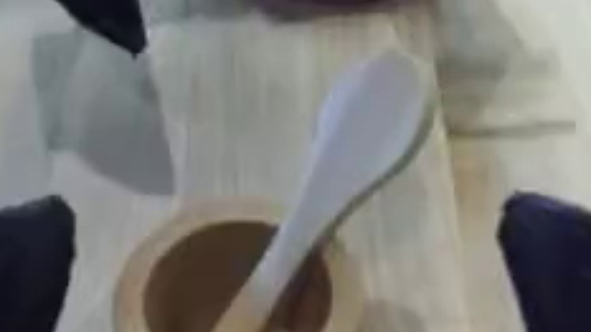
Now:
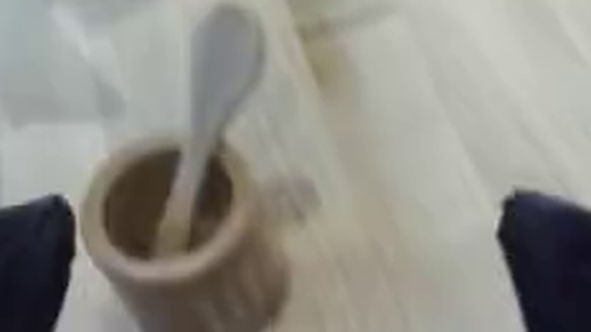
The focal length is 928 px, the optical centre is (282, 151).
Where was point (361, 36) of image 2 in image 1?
[520, 150]
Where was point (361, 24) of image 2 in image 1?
[524, 135]
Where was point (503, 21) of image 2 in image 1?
out of view
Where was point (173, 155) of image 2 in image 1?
[265, 230]
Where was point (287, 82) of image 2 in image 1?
[417, 180]
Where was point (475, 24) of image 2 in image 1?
out of view
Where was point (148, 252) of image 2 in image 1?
out of view
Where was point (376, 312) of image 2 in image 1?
out of view
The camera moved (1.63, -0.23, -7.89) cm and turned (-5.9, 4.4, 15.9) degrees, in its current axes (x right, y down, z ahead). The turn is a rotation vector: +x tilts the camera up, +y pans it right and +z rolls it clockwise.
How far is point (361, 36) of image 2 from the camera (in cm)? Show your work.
In image 1: (520, 150)
Lens distortion: small
With the camera's turn undone = (520, 150) rotated by (5.9, -4.4, -15.9) degrees = (426, 1)
Disparity in x = 426 − 361 = 65 px
Pixels from centre = 426 − 282 = 144 px
Depth = (focal length × move right − pixels from centre × move ahead) / disparity = (928 × 1.63 − 144 × (-7.89)) / 65 = (1512.64 − (-1136.16)) / 65 = 2648.8 / 65 = 40.8 cm
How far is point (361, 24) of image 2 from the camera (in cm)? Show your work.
In image 1: (524, 135)
Lens distortion: small
With the camera's turn undone = (524, 135) rotated by (5.9, -4.4, -15.9) degrees = (426, -15)
Disparity in x = 426 − 361 = 65 px
Pixels from centre = 426 − 282 = 144 px
Depth = (focal length × move right − pixels from centre × move ahead) / disparity = (928 × 1.63 − 144 × (-7.89)) / 65 = (1512.64 − (-1136.16)) / 65 = 2648.8 / 65 = 40.8 cm
